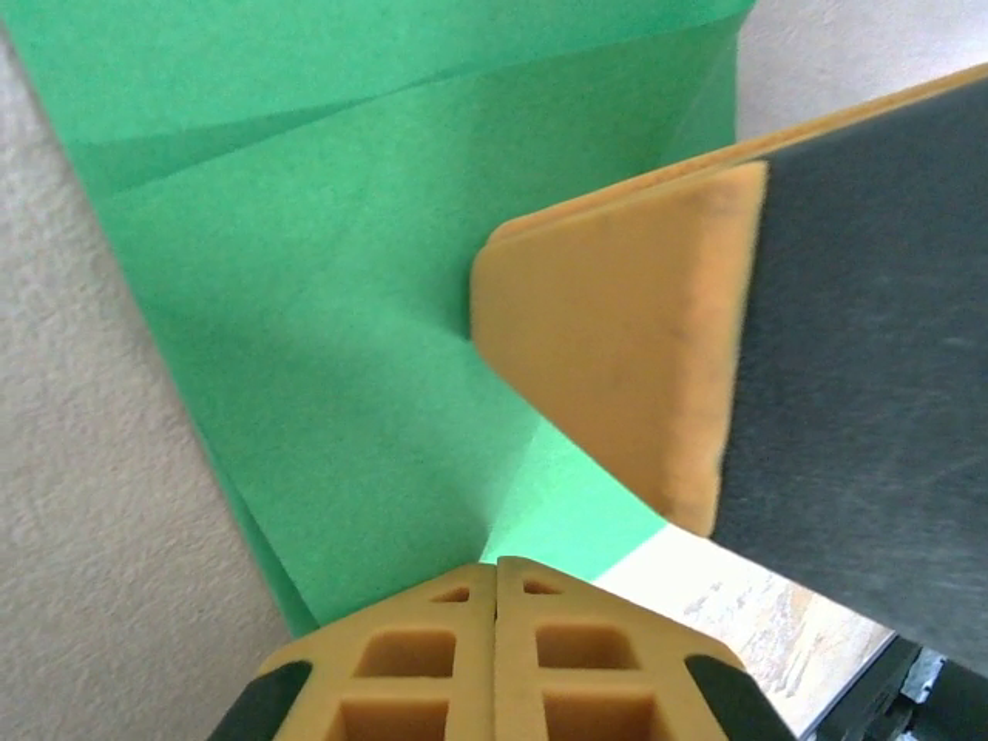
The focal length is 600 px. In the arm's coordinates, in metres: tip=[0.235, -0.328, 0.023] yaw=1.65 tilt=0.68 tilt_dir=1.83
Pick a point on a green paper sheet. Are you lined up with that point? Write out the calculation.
Green paper sheet: pixel (297, 216)
Spot straight below the gripper: (469, 566)
Gap right in the picture ≈ -0.024 m
Gap up in the picture ≈ 0.057 m
Picture right, in the arm's axes = (cos(yaw), sin(yaw)) = (cos(1.65), sin(1.65)) = (-0.079, 0.997)
Picture up, in the arm's axes = (-sin(yaw), cos(yaw)) = (-0.997, -0.079)
Move = gap right * picture right + gap up * picture up = -0.024 * (-0.079, 0.997) + 0.057 * (-0.997, -0.079) = (-0.055, -0.028) m
Goal = tip + move = (0.235, -0.328) + (-0.055, -0.028) = (0.180, -0.356) m
Distance to move = sqrt((-0.055)^2 + (-0.028)^2) = 0.062 m
Lined up (within 0.02 m)? 0.062 >= 0.02, so no
